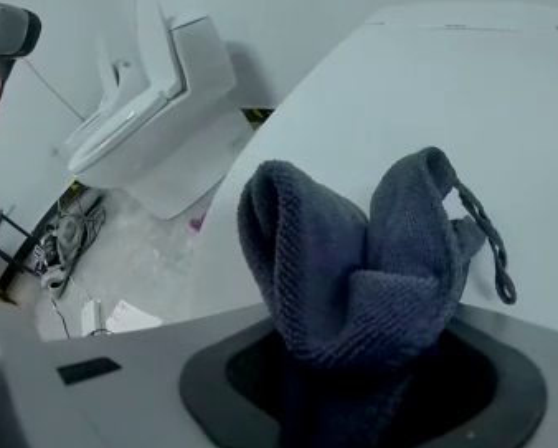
Quick one: depth of pixel (x=293, y=2)? Measure in m. A rough figure will do. 0.65 m
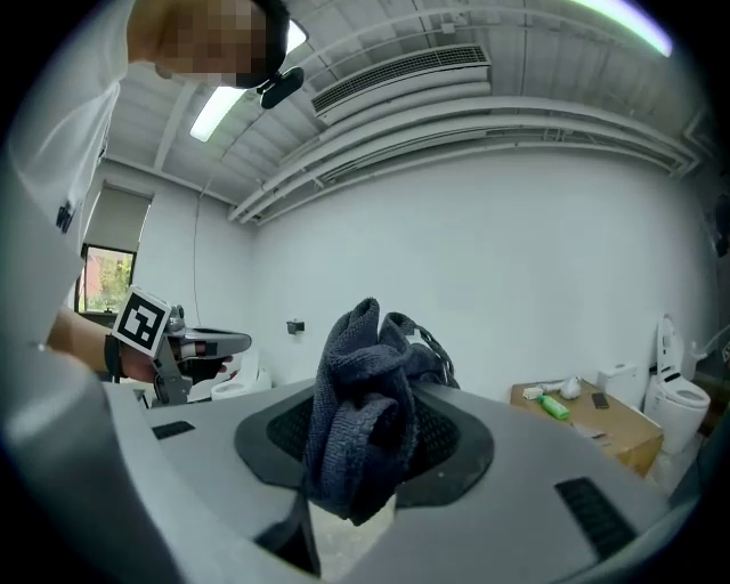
Quick one: depth of pixel (x=440, y=339)? Measure in m. A rough figure will do. 1.14 m
